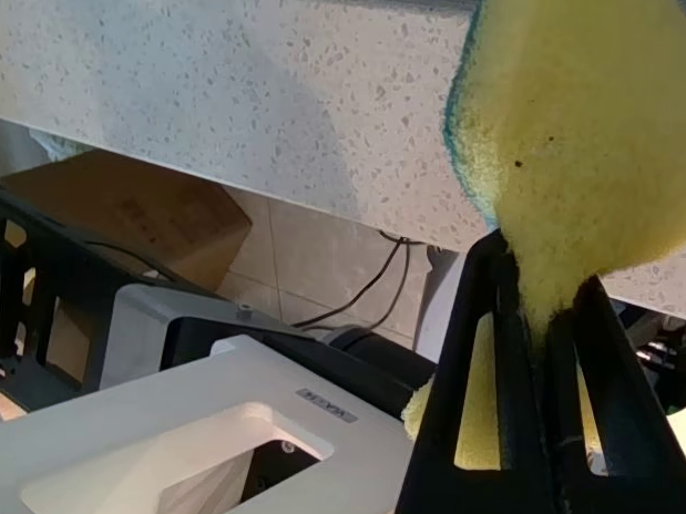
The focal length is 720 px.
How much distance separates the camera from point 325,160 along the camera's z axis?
0.337m

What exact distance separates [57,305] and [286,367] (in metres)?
0.215

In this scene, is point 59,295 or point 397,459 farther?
point 59,295

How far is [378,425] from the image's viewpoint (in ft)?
1.348

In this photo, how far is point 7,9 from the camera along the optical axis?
45.4 cm

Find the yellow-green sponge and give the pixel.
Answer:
(590, 108)

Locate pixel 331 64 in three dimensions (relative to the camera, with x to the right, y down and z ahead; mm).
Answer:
(-3, -82, 313)

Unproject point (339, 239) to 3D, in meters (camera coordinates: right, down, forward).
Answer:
(0.000, -0.038, 1.644)

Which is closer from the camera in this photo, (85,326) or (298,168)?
(298,168)

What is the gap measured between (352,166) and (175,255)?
1.335 metres

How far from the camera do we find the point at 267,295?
183.2 centimetres

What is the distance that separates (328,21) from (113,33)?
0.147 m

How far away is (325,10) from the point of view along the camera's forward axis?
1.000ft

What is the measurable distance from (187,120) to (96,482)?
18.1 centimetres

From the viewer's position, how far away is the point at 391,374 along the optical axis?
0.487 meters

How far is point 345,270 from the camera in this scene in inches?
65.37

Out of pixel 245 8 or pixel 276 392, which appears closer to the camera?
pixel 245 8

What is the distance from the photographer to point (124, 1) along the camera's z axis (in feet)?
1.259
